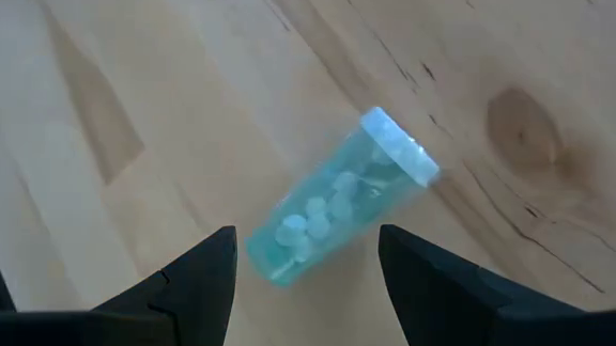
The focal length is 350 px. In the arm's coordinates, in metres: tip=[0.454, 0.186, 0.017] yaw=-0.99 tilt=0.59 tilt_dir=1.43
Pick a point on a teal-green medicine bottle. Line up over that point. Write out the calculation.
Teal-green medicine bottle: at (379, 169)
Going straight down, the gripper lands at: (319, 236)
Error right in the picture ≈ 0.020 m
Error up in the picture ≈ 0.022 m
Picture right, in the arm's axes = (cos(yaw), sin(yaw)) = (cos(-0.99), sin(-0.99)) = (0.549, -0.836)
Picture up, in the arm's axes = (-sin(yaw), cos(yaw)) = (0.836, 0.549)
Move = error right × picture right + error up × picture up = 0.020 × (0.549, -0.836) + 0.022 × (0.836, 0.549) = (0.029, -0.005) m
Goal = tip + move = (0.454, 0.186) + (0.029, -0.005) = (0.483, 0.181) m
Length of the move = √(0.029² + (-0.005)²) = 0.029 m
Already lined up (within 0.02 m)? 0.029 ≥ 0.02, so no
